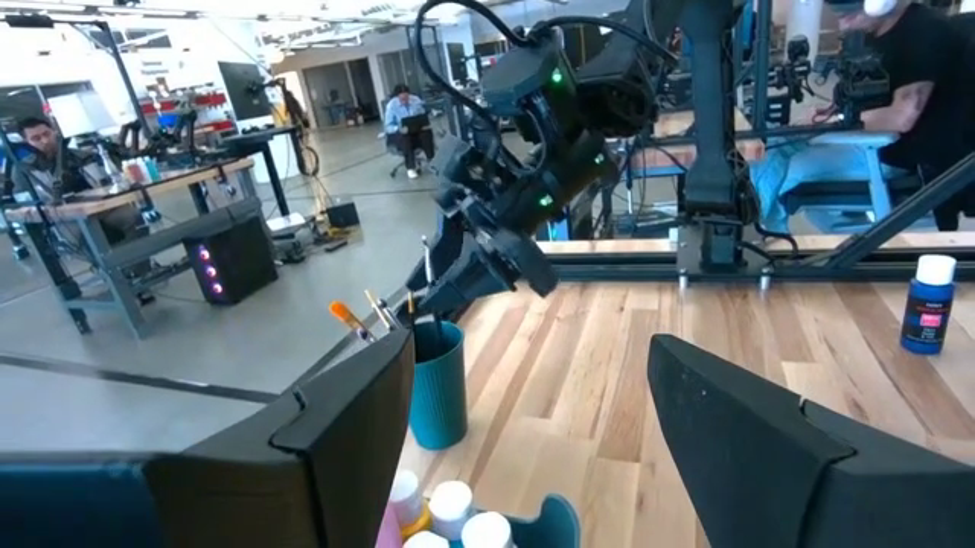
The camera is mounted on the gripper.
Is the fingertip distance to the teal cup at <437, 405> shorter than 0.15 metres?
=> No.
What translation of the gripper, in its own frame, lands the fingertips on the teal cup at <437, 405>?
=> Left: 0.060 metres / down: 0.213 metres / forward: 0.295 metres.
